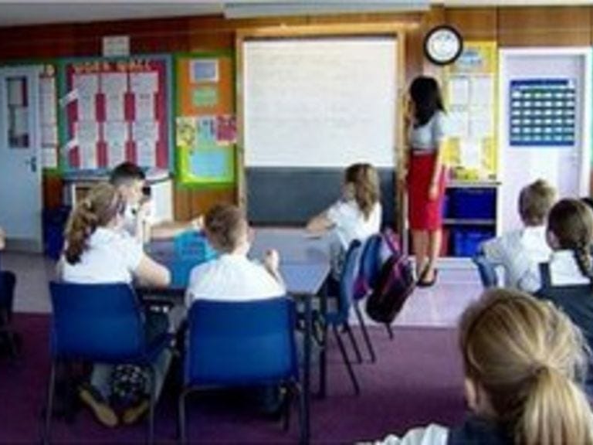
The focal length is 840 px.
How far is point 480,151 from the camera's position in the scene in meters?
7.72

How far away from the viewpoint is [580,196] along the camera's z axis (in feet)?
25.5

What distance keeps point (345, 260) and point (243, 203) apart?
4.16 m

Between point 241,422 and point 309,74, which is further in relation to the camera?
point 309,74

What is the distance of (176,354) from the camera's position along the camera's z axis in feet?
12.1

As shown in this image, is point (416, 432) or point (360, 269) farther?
point (360, 269)

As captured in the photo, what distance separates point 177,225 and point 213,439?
1.53m

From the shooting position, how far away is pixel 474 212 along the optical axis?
7.55 m

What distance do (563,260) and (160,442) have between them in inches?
69.8

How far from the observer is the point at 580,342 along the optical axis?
1504mm

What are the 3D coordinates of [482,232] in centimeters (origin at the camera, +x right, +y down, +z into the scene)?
(168, 9, 760)

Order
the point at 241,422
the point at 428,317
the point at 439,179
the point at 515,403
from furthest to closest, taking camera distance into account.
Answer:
the point at 439,179 > the point at 428,317 > the point at 241,422 > the point at 515,403

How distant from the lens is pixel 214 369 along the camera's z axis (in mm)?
3074

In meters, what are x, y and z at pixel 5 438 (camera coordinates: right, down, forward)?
(-1.23, 0.91, 3.53)

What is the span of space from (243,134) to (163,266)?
4.54m

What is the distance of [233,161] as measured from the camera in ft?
26.7

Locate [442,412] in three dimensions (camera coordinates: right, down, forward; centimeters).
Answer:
(67, 87, 385)

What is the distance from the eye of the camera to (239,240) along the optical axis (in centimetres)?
323

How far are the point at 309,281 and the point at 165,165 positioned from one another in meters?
5.13

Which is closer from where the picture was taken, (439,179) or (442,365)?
(442,365)

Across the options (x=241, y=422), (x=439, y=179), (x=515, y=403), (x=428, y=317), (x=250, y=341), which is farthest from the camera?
(x=439, y=179)

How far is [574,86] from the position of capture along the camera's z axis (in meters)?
7.69

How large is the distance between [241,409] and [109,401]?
1.99 feet
